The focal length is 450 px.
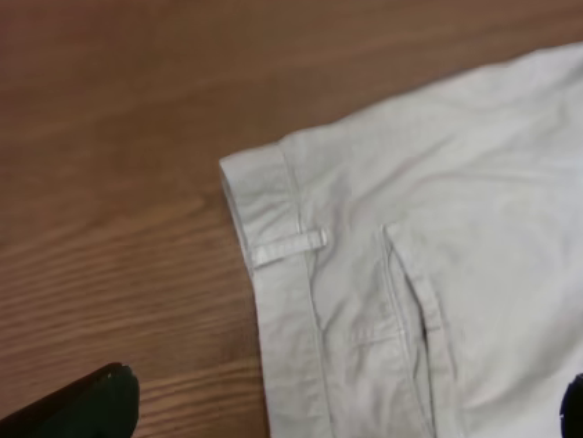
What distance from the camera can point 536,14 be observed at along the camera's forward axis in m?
0.350

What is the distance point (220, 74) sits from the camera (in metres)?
0.373

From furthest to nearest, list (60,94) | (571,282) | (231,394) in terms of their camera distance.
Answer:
(60,94) > (231,394) > (571,282)

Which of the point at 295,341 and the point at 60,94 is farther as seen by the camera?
the point at 60,94

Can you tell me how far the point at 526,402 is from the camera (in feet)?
0.832

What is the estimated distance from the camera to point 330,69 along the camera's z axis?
361 millimetres

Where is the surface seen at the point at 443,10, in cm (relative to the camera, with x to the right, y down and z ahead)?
(12.7, -17.3, 36.2)

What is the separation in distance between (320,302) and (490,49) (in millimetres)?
245

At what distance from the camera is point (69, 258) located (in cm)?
34.9

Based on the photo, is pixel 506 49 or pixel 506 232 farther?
pixel 506 49

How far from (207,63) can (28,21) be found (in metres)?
0.160

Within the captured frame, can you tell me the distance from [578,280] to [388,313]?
0.420 feet

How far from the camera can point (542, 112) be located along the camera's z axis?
303 millimetres

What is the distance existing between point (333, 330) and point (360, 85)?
192 mm

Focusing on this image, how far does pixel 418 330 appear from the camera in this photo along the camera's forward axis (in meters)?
0.276

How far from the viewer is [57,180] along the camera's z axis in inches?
14.46

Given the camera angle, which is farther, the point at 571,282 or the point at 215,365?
the point at 215,365

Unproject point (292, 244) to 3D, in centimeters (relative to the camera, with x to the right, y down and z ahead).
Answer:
(0.2, 1.7, 30.4)

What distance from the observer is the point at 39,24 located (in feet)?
1.340

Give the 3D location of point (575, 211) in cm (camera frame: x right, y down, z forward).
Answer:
(19.3, -0.5, 28.3)

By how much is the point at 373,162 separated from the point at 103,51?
24.7 cm

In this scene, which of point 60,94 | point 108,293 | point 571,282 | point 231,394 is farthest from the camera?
point 60,94

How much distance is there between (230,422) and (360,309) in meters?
0.115
